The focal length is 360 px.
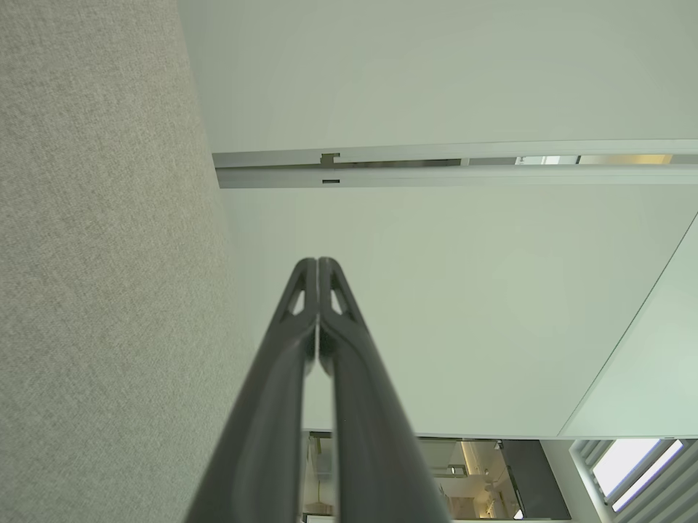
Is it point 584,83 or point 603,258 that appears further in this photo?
point 603,258

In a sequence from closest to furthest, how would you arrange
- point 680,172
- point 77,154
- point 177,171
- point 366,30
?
point 77,154 < point 177,171 < point 366,30 < point 680,172

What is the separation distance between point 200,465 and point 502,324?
0.78m

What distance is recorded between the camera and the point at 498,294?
852mm

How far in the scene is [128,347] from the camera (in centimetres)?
21.3

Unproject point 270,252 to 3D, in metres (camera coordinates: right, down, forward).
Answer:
(-0.177, -0.022, 0.789)

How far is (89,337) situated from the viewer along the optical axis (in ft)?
0.59

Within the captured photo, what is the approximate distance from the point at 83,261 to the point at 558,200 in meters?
0.79

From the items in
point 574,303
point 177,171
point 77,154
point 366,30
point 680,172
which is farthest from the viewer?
point 574,303

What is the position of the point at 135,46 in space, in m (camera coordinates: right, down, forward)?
(-0.147, -0.149, 0.220)

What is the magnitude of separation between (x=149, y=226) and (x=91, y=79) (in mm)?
99

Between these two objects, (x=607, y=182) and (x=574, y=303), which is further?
(x=574, y=303)

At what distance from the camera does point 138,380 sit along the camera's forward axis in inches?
8.80

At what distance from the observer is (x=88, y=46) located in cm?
17.3

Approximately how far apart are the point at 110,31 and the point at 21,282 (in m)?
0.16

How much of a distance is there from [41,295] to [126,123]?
12.4 cm

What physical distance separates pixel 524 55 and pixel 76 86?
0.65 m

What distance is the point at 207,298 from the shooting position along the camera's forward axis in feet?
1.13

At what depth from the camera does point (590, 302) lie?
874 mm

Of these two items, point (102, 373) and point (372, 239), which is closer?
point (102, 373)

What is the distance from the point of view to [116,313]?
0.20m

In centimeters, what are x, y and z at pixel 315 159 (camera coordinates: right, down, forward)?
(-6.4, -19.8, 67.2)

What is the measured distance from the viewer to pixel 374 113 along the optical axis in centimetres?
62.3
